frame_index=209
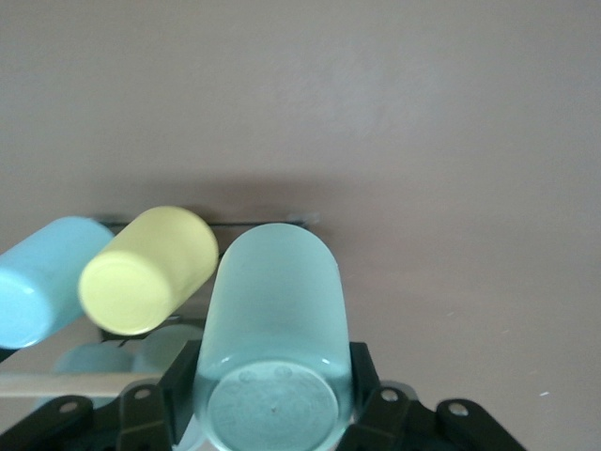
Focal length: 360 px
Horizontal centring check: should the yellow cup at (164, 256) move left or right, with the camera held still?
right
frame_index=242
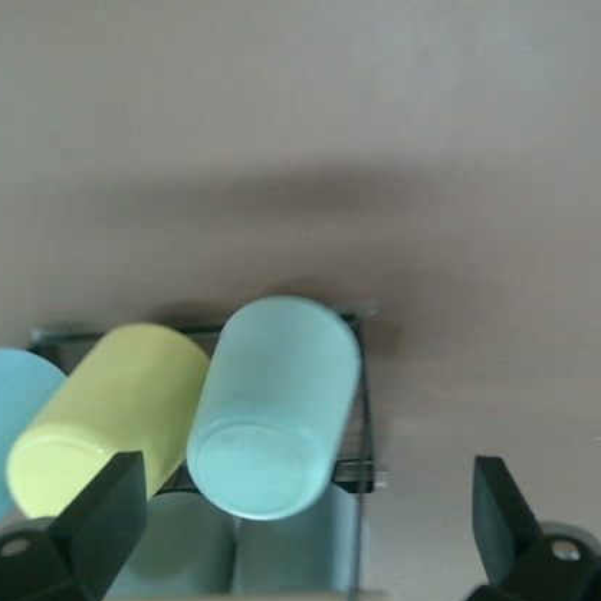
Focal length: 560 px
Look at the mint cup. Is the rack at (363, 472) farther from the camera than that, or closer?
farther
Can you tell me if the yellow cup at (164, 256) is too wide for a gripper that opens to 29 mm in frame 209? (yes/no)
yes
